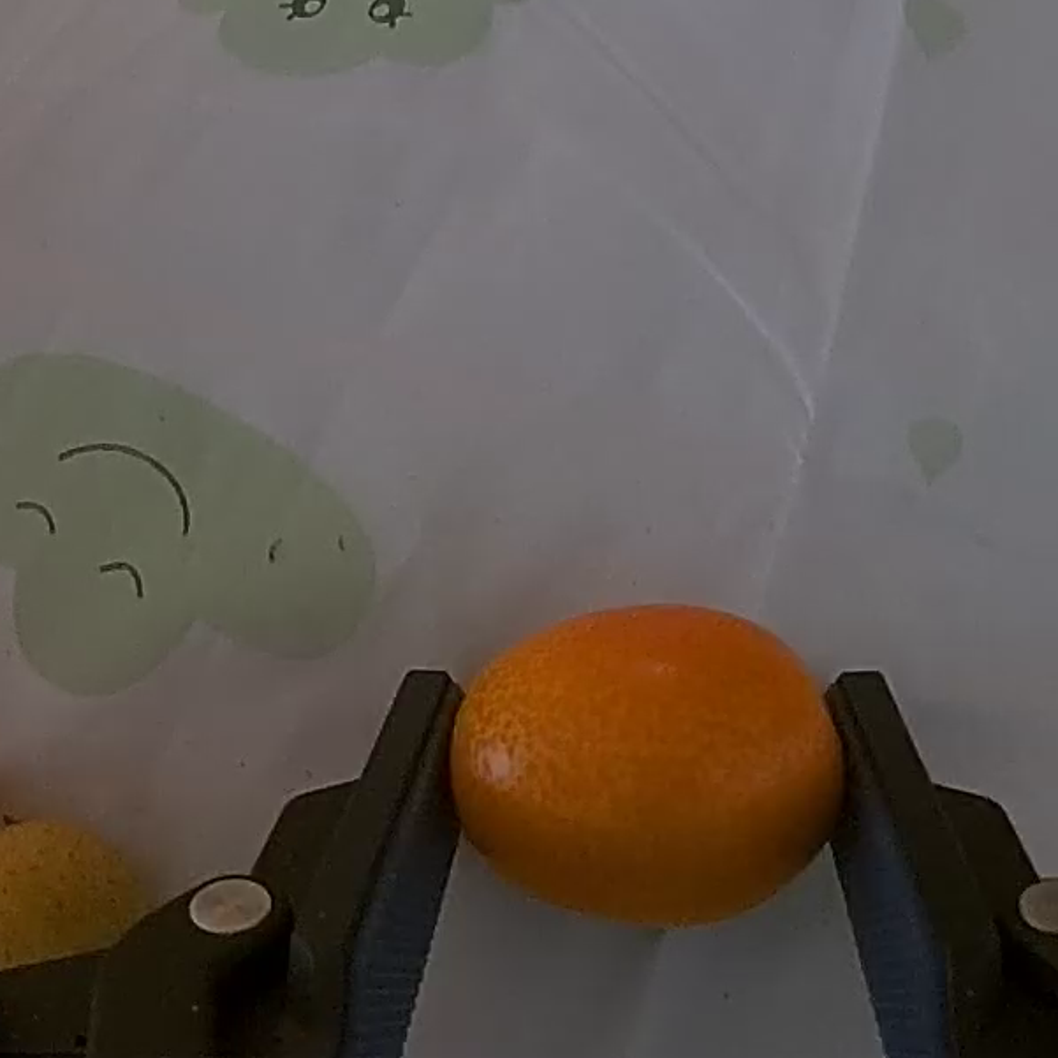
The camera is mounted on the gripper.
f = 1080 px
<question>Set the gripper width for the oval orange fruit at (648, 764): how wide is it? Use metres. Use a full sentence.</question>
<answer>The real-world width of the oval orange fruit at (648, 764) is close to 0.038m.</answer>
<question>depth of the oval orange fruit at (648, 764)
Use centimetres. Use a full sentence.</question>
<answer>The distance from the camera to the oval orange fruit at (648, 764) is 9.5cm.</answer>
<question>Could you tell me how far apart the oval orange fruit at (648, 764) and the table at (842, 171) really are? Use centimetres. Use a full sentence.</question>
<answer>Measured in 3D, the distance from the oval orange fruit at (648, 764) to the table at (842, 171) is 9.2cm.</answer>
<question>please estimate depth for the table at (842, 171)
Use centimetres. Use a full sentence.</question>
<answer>From the viewpoint of this photo, the table at (842, 171) is 15.2cm away.</answer>
